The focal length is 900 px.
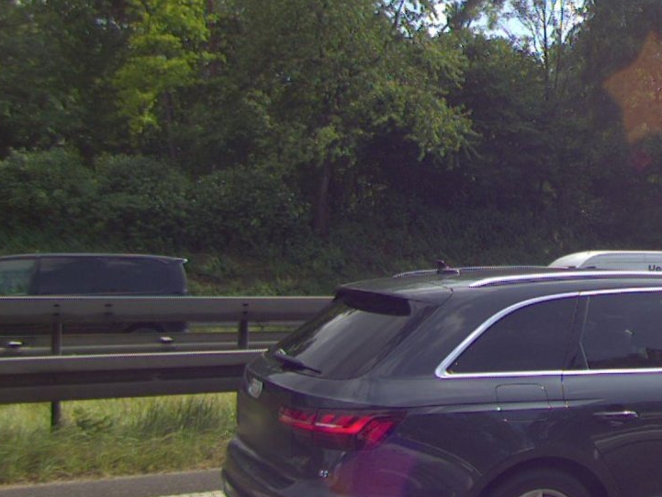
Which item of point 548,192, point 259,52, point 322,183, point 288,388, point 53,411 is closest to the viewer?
point 288,388

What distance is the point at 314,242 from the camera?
35.2 m

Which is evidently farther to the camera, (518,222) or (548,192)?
(548,192)

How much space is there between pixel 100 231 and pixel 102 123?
1172 cm

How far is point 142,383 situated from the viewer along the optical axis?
343 cm

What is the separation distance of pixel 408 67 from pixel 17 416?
29.9 meters

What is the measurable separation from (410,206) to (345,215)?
111 inches

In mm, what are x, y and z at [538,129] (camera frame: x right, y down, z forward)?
(8988, -5030, 38943)

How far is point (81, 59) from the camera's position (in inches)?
1706

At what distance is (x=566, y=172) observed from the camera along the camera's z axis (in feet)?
138

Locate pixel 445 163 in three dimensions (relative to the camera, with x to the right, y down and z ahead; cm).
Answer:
(421, -306, 3357)

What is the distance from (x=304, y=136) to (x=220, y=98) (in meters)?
10.0

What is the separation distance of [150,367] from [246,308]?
38 centimetres

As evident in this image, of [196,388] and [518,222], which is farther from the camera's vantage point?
[518,222]

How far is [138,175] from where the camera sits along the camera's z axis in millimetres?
34189

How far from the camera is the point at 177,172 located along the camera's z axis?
34.4 m

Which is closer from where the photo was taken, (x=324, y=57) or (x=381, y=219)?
(x=324, y=57)

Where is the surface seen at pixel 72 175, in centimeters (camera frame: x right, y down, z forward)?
(-834, -236, 3356)

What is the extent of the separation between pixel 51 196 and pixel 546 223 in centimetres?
1975

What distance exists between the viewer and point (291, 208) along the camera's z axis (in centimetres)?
3523

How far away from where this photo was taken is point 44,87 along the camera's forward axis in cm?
4084

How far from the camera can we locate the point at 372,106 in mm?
34227

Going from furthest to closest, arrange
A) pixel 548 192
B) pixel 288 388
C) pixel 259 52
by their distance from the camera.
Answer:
pixel 548 192
pixel 259 52
pixel 288 388
